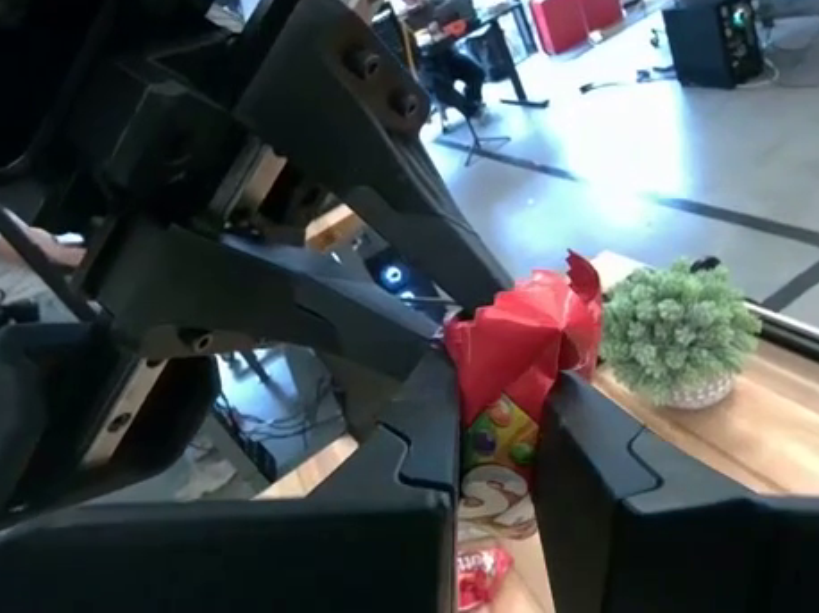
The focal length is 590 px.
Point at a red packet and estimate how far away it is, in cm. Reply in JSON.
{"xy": [531, 336], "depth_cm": 9.0}
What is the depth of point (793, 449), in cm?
50.2
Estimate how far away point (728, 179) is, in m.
2.527
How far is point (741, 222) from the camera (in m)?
2.235
